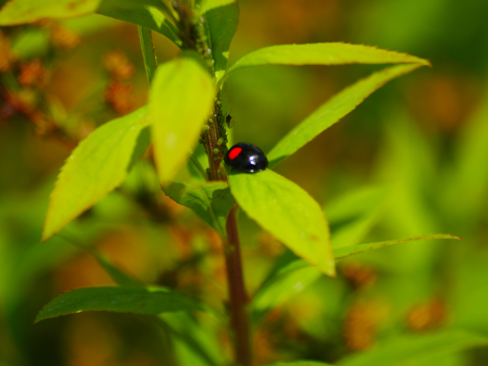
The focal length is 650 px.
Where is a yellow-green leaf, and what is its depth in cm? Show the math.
Location: (322, 55)
Endpoints: (228, 68), (428, 61)
Apparent span = √((428 − 228)² + (68 − 61)²) = 200 px
True span ≈ 2.2 cm
Distance = focal length × true span / apparent span = 650 × 2.2 / 200 = 7.2 cm
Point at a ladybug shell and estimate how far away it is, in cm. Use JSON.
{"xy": [246, 158], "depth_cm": 8.0}
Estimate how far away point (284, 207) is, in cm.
7.4
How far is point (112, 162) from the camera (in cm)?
7.1
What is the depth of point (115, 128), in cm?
7.6
